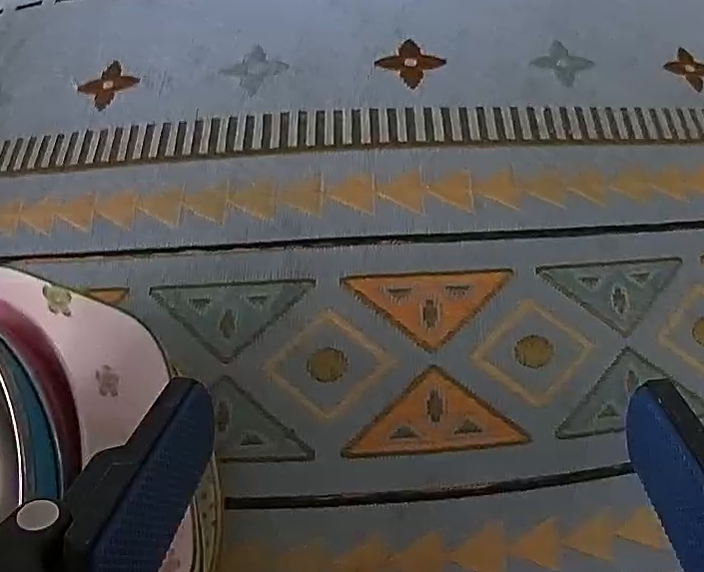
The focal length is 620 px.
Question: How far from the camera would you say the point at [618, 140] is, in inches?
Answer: 13.4

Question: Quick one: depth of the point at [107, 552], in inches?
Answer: 3.0

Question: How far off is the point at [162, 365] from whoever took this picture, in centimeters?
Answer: 23.9

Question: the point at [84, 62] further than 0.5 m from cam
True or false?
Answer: False.

